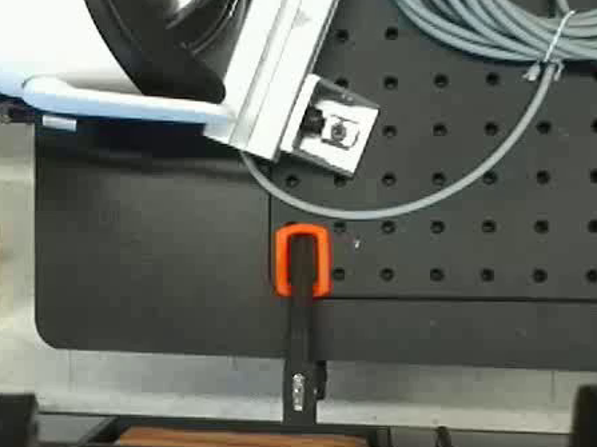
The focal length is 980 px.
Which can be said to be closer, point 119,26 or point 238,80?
point 119,26

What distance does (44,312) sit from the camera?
583 millimetres

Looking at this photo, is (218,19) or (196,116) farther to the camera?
(218,19)

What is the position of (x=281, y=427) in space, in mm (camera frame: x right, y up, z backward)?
(-24, -274, -1305)

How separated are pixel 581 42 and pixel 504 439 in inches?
30.36

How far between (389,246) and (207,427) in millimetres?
833

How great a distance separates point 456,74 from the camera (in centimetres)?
55.0

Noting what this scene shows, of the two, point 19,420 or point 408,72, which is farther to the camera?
point 408,72

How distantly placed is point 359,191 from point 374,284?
0.172 ft

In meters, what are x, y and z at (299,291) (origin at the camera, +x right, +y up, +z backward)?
(0.000, -0.038, -0.548)

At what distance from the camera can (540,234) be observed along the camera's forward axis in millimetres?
550

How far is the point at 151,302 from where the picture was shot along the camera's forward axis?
0.577 m

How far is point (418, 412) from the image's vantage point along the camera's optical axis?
4.392 feet

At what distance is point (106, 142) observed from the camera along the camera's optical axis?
0.575m

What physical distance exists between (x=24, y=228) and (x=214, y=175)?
87.4 cm

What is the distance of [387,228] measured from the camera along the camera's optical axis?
55.6 cm

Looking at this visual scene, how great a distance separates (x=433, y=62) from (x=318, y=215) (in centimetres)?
10.1

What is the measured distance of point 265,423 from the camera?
1.316 metres

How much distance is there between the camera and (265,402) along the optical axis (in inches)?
53.34

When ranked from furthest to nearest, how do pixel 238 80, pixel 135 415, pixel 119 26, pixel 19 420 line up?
pixel 135 415, pixel 238 80, pixel 119 26, pixel 19 420

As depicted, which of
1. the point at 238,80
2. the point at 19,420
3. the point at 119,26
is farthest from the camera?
the point at 238,80

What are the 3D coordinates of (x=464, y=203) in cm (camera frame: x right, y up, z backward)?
(8.7, 1.0, -55.2)

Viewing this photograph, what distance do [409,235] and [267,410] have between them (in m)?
0.844
